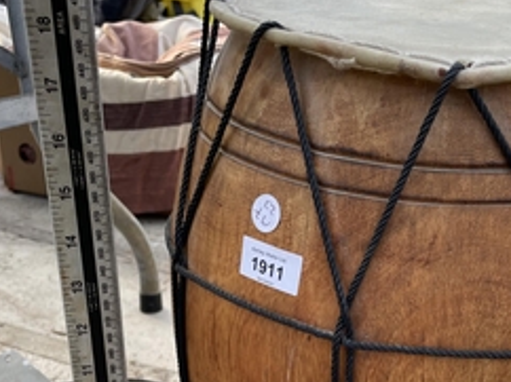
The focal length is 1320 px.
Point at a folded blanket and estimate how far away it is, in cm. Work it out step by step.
Position in the image: (148, 106)
Opposite edges: (140, 212), (157, 22)
Size in pixels = sqrt((157 - 140)^2 + (212 - 22)^2) = 191 px
Physical size ≈ 24.3 cm
Depth = focal length * physical size / size in pixels = 1320 * 24.3 / 191 = 167.9 cm
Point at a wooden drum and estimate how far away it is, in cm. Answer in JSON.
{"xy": [417, 288], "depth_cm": 74.9}
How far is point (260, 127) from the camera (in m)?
0.769
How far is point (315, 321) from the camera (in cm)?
76.6
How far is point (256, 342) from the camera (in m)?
0.792
